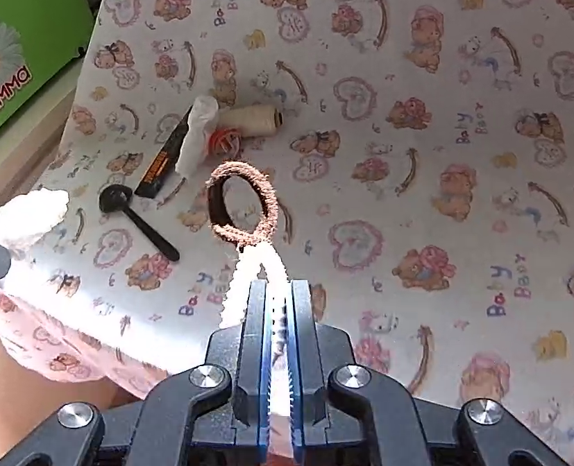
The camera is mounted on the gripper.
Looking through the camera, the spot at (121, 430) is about 7.2 cm away.
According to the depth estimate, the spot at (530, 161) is 24.9 cm from the camera.
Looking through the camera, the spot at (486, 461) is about 5.9 cm away.
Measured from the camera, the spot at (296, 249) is 25.3 cm away.
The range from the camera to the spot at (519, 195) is 23.5 cm.
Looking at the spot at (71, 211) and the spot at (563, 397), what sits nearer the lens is the spot at (563, 397).
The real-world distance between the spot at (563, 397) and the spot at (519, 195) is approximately 12.8 cm.
